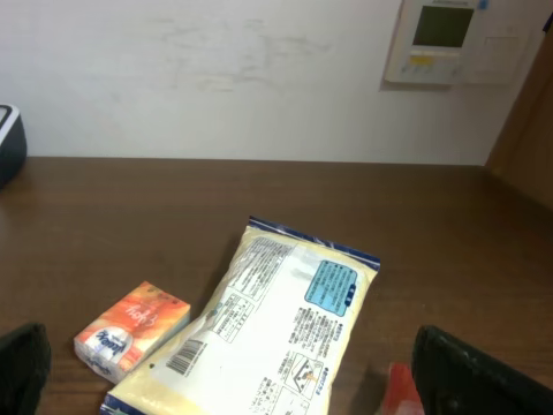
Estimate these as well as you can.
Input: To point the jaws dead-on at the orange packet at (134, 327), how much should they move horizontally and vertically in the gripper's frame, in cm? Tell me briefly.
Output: Shift 7.1cm left and 12.5cm down.
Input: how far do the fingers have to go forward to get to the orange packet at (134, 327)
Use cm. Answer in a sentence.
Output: In the pointing direction, the distance still to close between the jaws and the orange packet at (134, 327) is 14.1cm.
